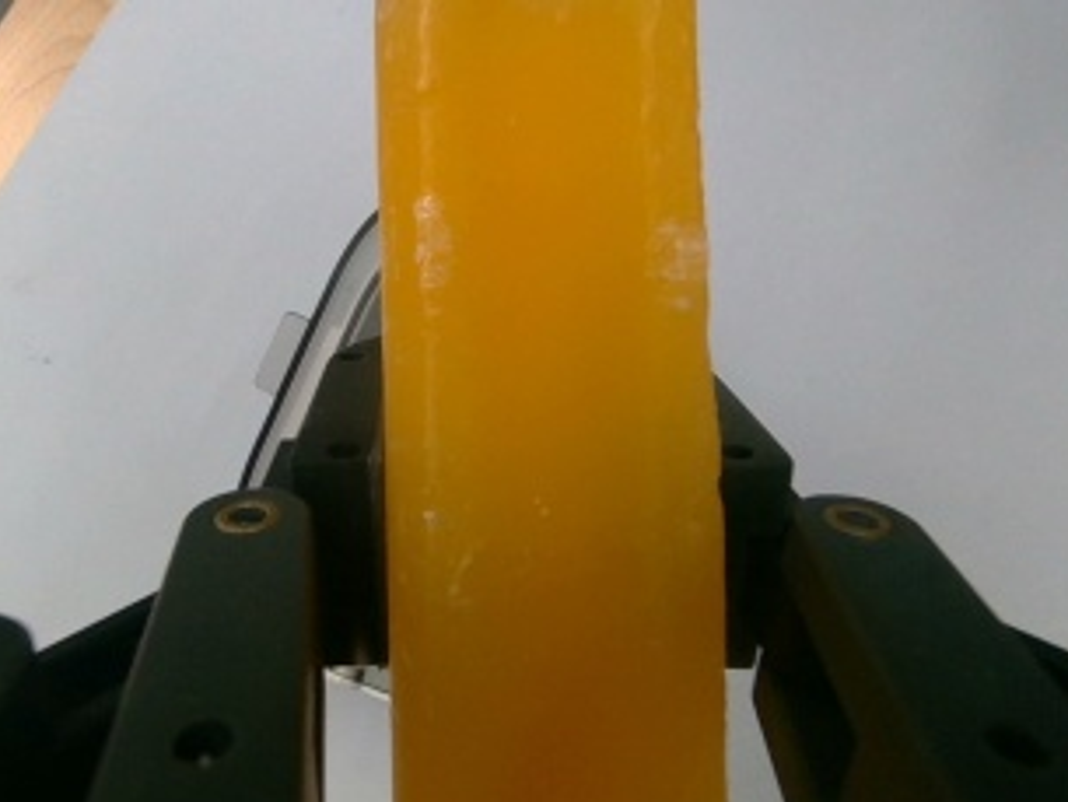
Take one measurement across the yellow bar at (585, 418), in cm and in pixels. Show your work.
True span: about 3.3 cm
Edges: (385, 422), (710, 416)
Span in pixels = sqrt((710 - 385)^2 + (422 - 416)^2) = 325 px
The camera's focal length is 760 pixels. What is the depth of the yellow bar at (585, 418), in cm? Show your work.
Distance from the camera = focal length * true span / span in pixels = 760 * 3.3 / 325 = 7.7 cm
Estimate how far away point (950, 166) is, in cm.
23.6
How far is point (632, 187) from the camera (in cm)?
7.7
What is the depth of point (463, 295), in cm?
7.6
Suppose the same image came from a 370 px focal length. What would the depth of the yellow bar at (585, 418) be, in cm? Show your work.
Distance from the camera = focal length * true span / span in pixels = 370 * 3.3 / 325 = 3.8 cm
